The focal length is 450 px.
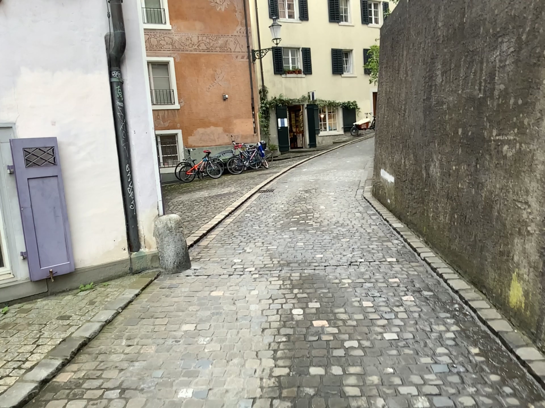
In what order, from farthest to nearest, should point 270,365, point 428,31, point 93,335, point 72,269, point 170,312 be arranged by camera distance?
1. point 428,31
2. point 72,269
3. point 170,312
4. point 93,335
5. point 270,365

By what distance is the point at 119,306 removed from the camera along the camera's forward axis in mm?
3561

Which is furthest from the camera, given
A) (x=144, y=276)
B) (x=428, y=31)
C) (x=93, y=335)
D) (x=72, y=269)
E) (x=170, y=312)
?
(x=428, y=31)

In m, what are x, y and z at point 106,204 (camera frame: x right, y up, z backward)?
(-1.47, 0.00, -4.13)

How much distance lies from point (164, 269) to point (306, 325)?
1.72m

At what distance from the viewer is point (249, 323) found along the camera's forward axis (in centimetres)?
326

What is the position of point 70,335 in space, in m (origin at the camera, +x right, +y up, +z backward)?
(-1.34, -0.89, -3.08)

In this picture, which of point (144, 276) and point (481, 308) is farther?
point (144, 276)

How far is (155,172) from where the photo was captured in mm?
4441

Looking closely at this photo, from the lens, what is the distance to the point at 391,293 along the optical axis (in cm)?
363

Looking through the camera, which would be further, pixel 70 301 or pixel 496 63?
pixel 70 301

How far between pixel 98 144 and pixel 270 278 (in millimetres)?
1969

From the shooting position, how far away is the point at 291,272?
4281 mm

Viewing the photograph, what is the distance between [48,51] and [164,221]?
1761 millimetres

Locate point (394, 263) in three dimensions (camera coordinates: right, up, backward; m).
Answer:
(1.22, -0.57, -4.38)

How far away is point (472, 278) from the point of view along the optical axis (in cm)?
359

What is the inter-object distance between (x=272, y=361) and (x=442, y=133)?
9.20 feet

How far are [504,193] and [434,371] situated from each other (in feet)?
4.36

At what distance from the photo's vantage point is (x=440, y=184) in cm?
436

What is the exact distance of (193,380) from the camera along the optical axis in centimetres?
255

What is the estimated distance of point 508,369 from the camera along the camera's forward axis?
8.24 ft

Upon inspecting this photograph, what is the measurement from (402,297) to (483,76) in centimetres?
181

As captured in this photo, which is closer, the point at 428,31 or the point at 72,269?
the point at 72,269
